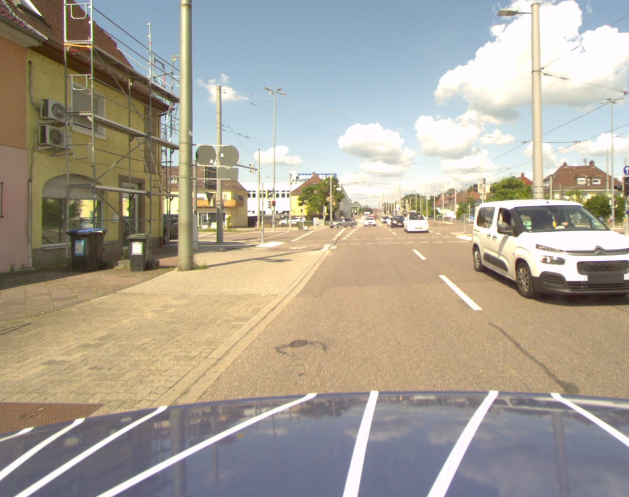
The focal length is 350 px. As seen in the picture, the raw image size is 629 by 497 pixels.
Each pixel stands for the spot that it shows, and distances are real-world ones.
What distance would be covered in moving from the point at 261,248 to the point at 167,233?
4.26 m

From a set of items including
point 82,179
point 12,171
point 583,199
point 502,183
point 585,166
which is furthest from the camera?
point 502,183

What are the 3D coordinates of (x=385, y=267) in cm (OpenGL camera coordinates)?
(228, -57, -1067)

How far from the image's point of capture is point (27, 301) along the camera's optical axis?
755 centimetres

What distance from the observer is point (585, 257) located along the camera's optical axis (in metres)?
5.32

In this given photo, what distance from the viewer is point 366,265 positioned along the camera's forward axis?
11212 millimetres

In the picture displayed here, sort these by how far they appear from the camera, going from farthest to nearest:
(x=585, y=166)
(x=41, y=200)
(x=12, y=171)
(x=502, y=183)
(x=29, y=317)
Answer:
(x=502, y=183) > (x=585, y=166) > (x=41, y=200) > (x=12, y=171) > (x=29, y=317)

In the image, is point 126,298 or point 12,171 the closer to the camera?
point 126,298

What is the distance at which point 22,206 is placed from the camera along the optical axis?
1067cm

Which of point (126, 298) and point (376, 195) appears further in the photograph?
point (376, 195)

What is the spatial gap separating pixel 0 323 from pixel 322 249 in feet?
38.6

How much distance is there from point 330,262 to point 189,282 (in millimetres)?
4644

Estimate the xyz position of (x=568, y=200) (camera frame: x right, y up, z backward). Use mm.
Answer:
(42334, 7801, -51612)

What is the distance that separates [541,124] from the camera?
10594 millimetres

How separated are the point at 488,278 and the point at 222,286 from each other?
20.6 ft

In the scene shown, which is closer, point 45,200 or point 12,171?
point 12,171

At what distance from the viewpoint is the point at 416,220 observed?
2739cm

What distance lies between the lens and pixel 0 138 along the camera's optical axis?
10058mm

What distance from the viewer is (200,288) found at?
333 inches

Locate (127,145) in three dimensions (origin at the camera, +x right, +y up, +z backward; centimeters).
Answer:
(-629, 366, -1331)

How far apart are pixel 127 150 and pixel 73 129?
5.02ft

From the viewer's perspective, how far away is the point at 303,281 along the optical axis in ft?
29.7

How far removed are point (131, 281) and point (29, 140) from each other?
5.22 meters
